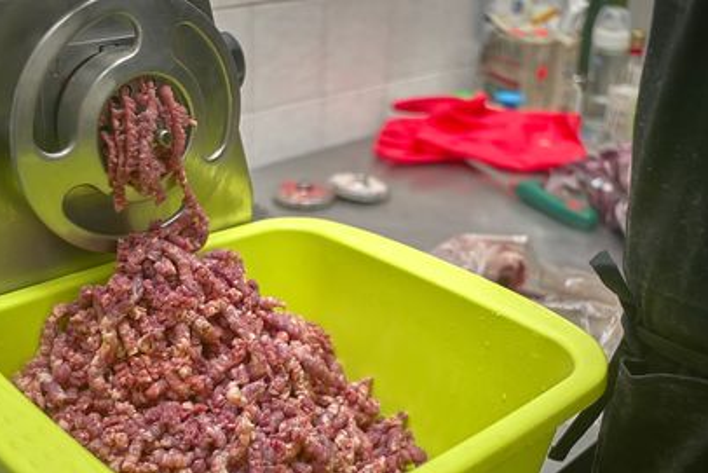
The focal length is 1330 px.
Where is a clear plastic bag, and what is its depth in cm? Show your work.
Pixel: (541, 281)
Opposite edges: (452, 238), (621, 327)
Size in pixels = sqrt((621 - 452)^2 + (327 - 238)^2) = 191 px
True size ≈ 19.9 cm
Depth = focal length * true size / size in pixels = 1330 * 19.9 / 191 = 138.6 cm
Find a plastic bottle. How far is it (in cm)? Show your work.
Pixel: (605, 61)
Opposite edges: (590, 128), (618, 7)
Size in pixels = sqrt((618 - 590)^2 + (128 - 7)^2) = 124 px
True size ≈ 16.9 cm
Depth = focal length * true size / size in pixels = 1330 * 16.9 / 124 = 181.3 cm
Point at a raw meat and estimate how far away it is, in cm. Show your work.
Pixel: (143, 140)
Opposite edges: (121, 210), (150, 81)
Size in pixels = sqrt((150 - 121)^2 + (210 - 81)^2) = 132 px
True size ≈ 10.5 cm
Depth = focal length * true size / size in pixels = 1330 * 10.5 / 132 = 105.8 cm
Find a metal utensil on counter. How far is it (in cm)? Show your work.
Pixel: (304, 194)
Opposite edges: (276, 194), (332, 196)
Size in pixels = sqrt((332 - 276)^2 + (196 - 194)^2) = 56 px
True size ≈ 6.7 cm
Depth = focal length * true size / size in pixels = 1330 * 6.7 / 56 = 159.1 cm
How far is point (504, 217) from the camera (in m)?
1.603
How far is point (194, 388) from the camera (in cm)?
103.0
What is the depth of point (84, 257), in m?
1.097
